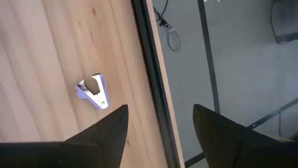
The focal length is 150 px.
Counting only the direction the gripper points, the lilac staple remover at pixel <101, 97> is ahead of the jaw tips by 11.6 cm.
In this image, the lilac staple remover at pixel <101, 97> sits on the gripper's left.
